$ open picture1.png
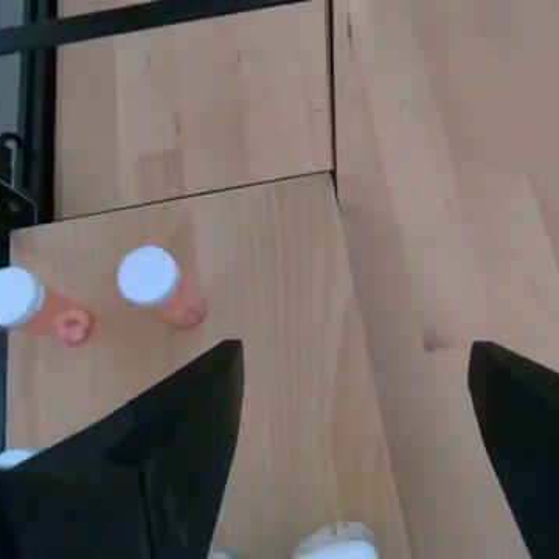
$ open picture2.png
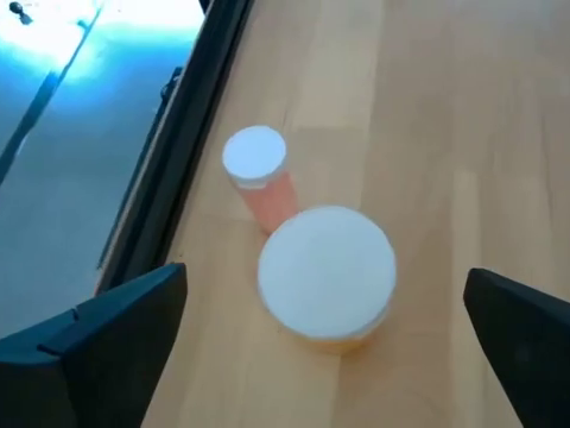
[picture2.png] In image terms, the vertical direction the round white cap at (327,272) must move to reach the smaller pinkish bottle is up.
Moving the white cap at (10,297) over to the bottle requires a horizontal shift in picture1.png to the right.
